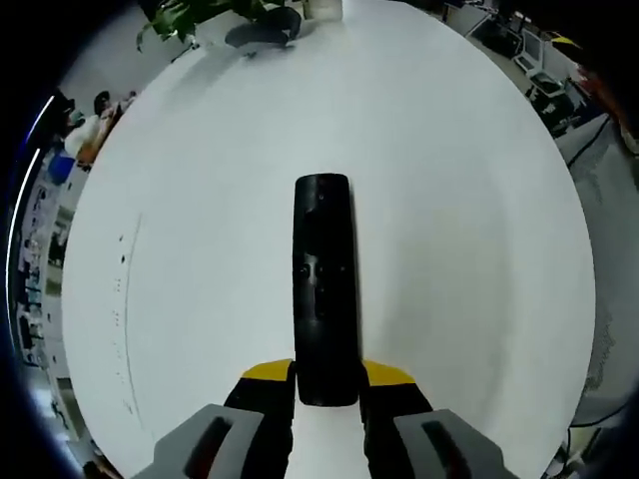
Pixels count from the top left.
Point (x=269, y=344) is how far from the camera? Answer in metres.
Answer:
0.134 meters from the camera.
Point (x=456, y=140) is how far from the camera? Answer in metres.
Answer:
0.152 meters from the camera.
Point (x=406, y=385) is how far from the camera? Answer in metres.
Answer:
0.073 meters from the camera.
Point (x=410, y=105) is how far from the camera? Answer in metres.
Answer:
0.166 meters from the camera.
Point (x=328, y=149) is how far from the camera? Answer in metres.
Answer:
0.162 meters from the camera.
